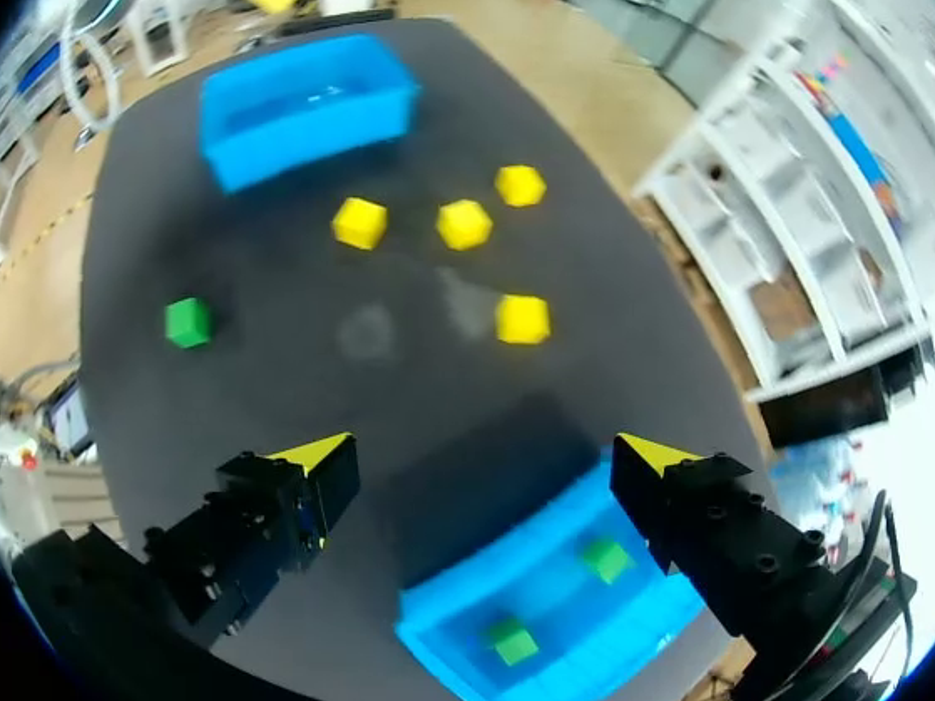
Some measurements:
Input: If this photo were flipped top to bottom, would the small yellow cube @ (522, 315) appear to the right or left of the green cube @ (198, 323)?
Output: right
Input: If the arm carries something sideways from the small yellow cube @ (522, 315) to the green cube @ (198, 323), which direction does it move across the picture, right or left?
Output: left
